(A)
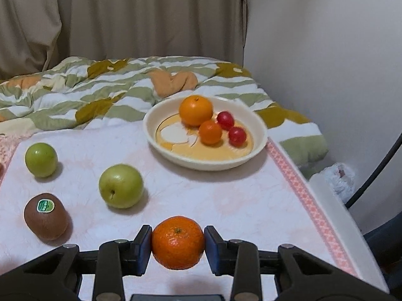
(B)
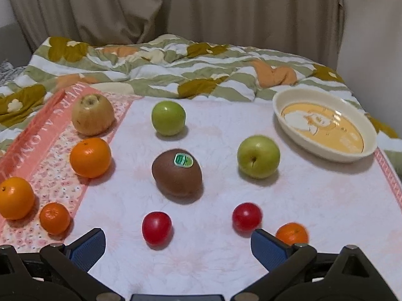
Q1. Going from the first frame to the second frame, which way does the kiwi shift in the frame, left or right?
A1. Right

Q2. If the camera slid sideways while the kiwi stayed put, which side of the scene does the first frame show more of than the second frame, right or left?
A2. Right

